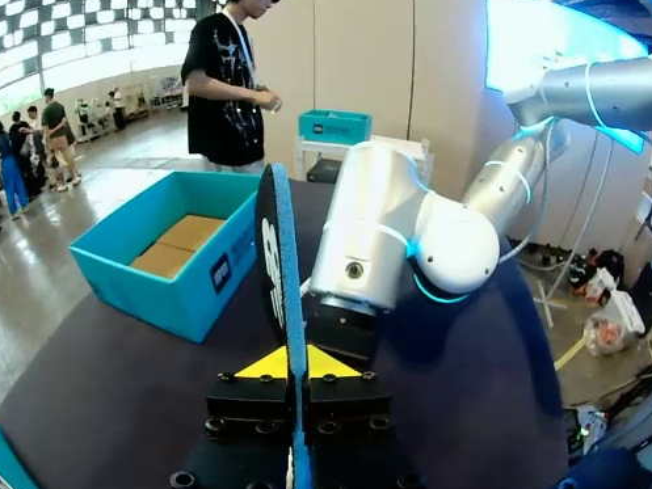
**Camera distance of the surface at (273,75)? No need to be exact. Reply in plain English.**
The range from the camera to the surface at (273,75) is 198 cm.

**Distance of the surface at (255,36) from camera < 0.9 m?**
nope

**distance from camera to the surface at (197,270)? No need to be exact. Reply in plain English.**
The distance from the camera to the surface at (197,270) is 37 cm.

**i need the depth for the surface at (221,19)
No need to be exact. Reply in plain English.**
The depth of the surface at (221,19) is 84 cm.

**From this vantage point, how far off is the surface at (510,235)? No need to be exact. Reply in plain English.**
Measured from the camera, the surface at (510,235) is 200 cm away.

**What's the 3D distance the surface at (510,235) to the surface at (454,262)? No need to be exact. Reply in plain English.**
The actual distance between the surface at (510,235) and the surface at (454,262) is close to 227 cm.

